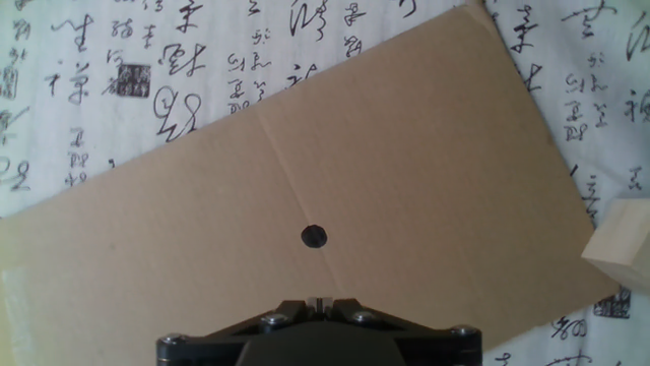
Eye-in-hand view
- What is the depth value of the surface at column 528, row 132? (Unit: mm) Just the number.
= 408
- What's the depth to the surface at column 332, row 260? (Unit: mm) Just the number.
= 406
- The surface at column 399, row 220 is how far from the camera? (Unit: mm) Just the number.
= 406
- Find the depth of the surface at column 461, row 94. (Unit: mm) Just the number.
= 411
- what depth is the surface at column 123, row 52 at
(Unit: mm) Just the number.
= 425
